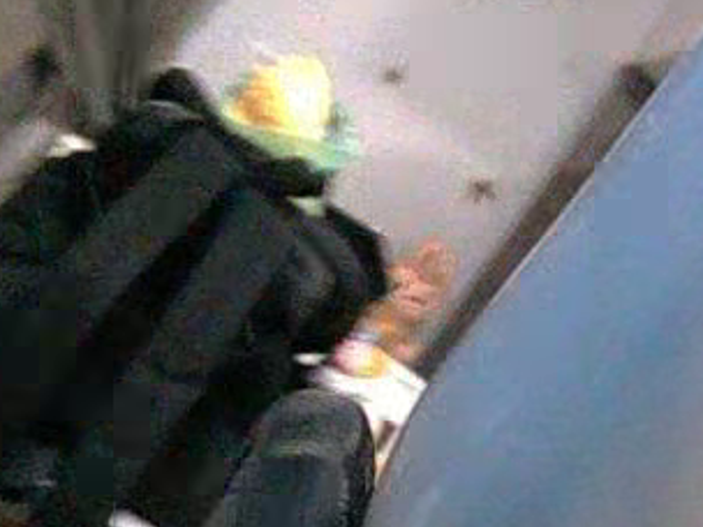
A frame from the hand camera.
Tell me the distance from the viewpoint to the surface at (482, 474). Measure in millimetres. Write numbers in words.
fifty-eight millimetres

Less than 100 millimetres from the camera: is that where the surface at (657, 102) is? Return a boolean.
true

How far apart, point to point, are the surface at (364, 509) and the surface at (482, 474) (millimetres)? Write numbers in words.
sixteen millimetres

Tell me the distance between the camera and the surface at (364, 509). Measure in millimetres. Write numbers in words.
seventy-one millimetres

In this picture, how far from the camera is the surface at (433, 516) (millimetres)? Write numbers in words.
sixty millimetres

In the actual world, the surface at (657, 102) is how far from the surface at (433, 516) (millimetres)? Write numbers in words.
thirty millimetres

